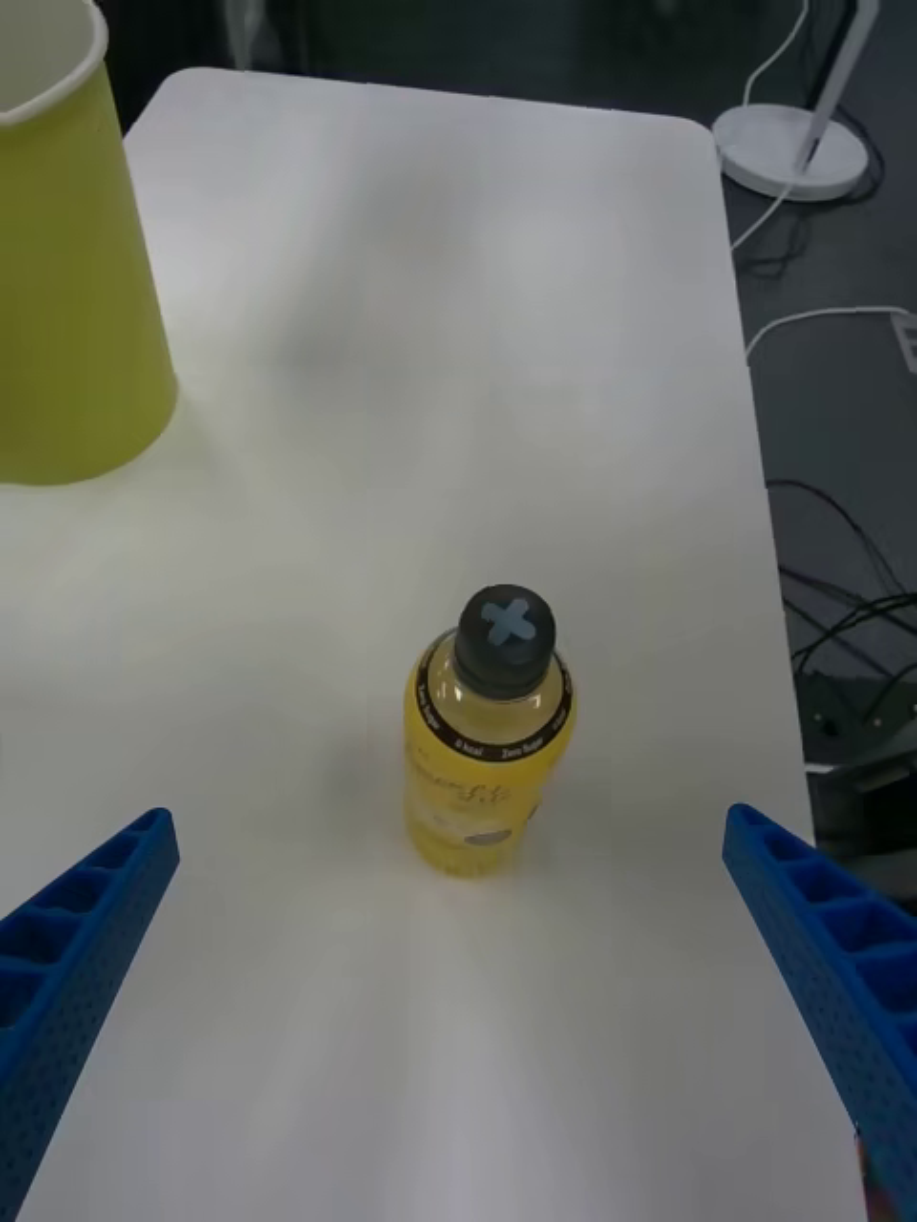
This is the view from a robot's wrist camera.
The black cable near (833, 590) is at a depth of 139.4 cm.
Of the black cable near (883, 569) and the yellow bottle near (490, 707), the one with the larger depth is the black cable.
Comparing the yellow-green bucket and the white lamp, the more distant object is the white lamp.
